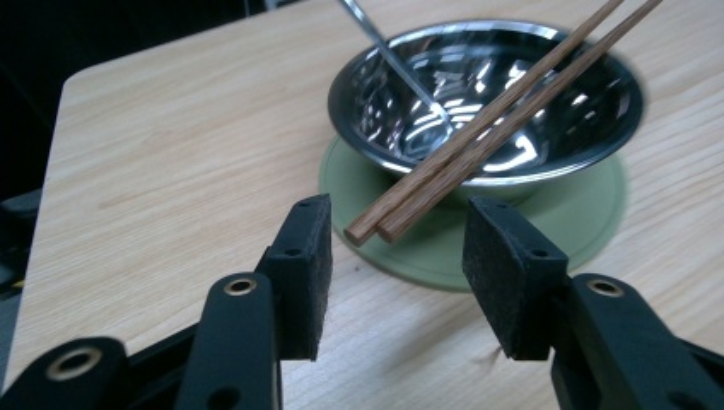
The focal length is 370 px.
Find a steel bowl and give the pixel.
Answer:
(487,103)

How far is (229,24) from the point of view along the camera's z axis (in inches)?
15.94

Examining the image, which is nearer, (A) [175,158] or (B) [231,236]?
(B) [231,236]

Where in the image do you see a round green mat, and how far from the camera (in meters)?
(444,248), 0.169 meters

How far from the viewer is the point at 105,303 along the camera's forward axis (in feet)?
0.58

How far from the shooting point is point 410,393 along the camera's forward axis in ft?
0.44

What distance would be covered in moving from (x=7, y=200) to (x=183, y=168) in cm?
127.0

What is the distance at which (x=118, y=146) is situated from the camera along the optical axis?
270mm

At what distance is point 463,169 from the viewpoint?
120 mm

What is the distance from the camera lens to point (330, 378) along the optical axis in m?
0.14

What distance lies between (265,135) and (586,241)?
200 millimetres

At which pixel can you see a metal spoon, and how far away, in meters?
[393, 58], 0.206 meters

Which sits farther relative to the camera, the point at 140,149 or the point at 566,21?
the point at 566,21

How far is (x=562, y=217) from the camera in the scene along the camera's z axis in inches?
6.78

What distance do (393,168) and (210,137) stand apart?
173 millimetres

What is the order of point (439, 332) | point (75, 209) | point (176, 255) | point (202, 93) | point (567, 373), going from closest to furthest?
point (567, 373) → point (439, 332) → point (176, 255) → point (75, 209) → point (202, 93)

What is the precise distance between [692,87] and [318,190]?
0.791 feet

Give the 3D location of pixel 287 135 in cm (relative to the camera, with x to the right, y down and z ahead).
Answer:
(-5.1, -4.7, 25.2)

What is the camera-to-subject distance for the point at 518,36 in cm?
20.3

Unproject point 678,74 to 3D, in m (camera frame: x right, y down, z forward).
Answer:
(0.207, -0.086, 0.241)
